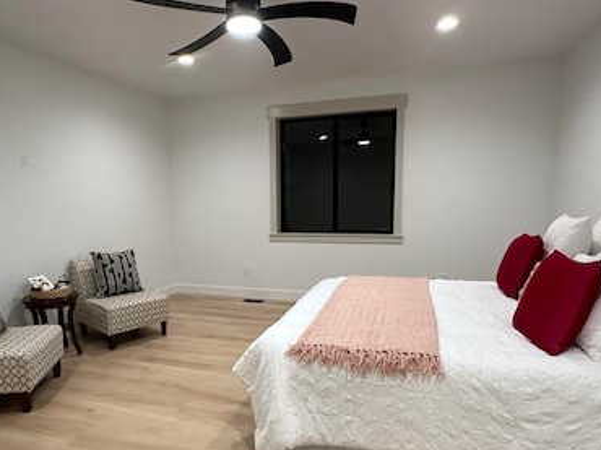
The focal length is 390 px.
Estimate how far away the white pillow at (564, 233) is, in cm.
249.8
